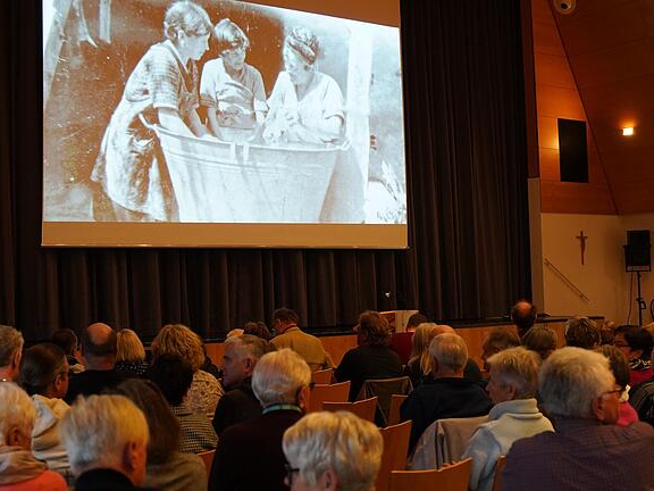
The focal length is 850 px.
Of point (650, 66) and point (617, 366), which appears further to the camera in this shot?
point (650, 66)

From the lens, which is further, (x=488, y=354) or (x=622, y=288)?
(x=622, y=288)

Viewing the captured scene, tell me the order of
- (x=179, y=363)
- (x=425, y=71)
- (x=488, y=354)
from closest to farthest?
(x=179, y=363) → (x=488, y=354) → (x=425, y=71)

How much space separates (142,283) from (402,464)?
19.7ft

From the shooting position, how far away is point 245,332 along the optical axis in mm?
6499

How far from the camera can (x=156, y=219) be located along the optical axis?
29.4ft

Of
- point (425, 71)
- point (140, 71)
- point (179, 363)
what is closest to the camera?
point (179, 363)

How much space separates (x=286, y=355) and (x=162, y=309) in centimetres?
680

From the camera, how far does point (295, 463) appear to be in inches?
81.2

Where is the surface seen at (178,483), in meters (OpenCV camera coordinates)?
(-0.45, 0.72, 2.56)

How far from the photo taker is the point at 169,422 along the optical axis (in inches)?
99.0

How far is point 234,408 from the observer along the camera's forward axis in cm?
368

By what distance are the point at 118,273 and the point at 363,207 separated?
10.4ft

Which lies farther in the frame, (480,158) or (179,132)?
(480,158)

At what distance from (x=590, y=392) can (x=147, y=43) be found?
7.34 metres

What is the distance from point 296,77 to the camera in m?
10.0

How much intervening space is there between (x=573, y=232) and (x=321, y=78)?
17.4 feet

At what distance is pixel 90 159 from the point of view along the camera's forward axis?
855 centimetres

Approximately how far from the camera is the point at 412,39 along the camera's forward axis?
11813 mm

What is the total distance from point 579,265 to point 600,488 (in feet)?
36.8

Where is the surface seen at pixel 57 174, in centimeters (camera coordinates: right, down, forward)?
(-270, -71, 845)

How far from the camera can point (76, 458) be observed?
2039mm

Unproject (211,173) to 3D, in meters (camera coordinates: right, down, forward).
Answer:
(-1.26, -0.79, 9.30)
